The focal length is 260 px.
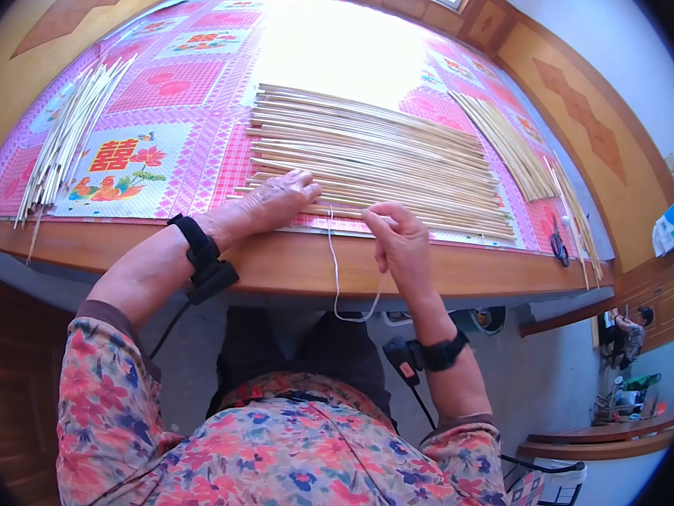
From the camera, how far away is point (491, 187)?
55.7 centimetres

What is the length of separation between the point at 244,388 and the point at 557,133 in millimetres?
1977

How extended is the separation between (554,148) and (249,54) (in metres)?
1.566

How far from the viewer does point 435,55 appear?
3.242 ft

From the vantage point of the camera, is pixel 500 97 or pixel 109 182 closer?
pixel 109 182

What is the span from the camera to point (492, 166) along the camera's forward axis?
0.613 metres

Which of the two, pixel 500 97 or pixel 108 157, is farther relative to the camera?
pixel 500 97

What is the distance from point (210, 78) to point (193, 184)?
36.1cm

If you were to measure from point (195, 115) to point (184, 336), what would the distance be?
80.9cm

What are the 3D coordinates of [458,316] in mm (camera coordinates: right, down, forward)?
(568, 292, 1085)

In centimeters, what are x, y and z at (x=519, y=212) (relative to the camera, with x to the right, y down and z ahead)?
(50.7, -11.0, 58.0)

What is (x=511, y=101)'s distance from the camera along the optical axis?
1.095 m

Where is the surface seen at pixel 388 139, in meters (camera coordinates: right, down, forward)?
(0.113, -0.244, 0.514)

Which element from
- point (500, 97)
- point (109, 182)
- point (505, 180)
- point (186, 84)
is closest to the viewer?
point (109, 182)

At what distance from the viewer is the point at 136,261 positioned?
19.9cm

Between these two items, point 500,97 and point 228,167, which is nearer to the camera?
point 228,167

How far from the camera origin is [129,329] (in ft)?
0.573

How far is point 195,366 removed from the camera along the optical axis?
2.808 feet

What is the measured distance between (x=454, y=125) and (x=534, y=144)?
0.659 metres

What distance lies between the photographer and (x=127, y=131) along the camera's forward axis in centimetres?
37.9

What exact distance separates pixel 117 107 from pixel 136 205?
0.371 metres

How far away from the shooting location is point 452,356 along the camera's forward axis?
275 millimetres

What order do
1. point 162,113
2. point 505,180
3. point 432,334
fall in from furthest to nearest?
point 505,180 > point 162,113 > point 432,334
